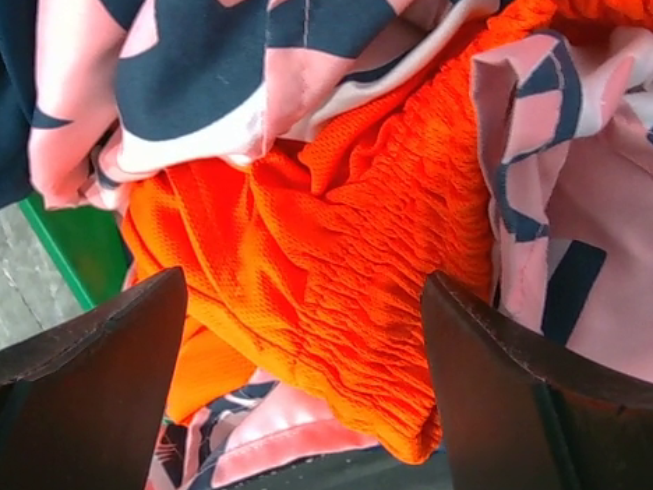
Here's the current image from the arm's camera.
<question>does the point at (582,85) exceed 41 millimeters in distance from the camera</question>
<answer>Yes.</answer>
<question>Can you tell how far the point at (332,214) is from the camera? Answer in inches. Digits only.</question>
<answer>6.4</answer>
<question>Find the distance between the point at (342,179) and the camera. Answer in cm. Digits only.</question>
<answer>16.8</answer>
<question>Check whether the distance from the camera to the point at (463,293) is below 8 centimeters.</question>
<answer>No.</answer>
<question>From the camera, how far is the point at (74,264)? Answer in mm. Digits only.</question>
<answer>267</answer>
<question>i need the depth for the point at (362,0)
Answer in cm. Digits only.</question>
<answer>13.2</answer>
